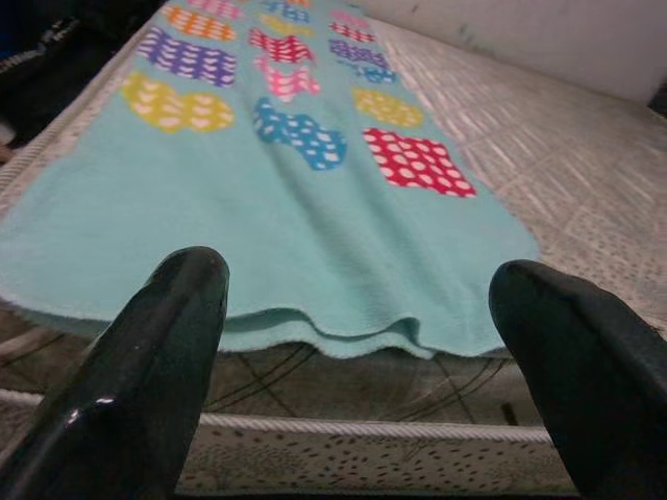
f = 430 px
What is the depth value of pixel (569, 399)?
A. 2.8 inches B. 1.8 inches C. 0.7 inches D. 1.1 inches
A
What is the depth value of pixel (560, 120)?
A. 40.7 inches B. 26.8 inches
A
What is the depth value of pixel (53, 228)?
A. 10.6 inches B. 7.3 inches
A
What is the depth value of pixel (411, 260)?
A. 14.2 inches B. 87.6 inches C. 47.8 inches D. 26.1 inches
A
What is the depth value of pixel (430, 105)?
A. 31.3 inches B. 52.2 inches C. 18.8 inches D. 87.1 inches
A
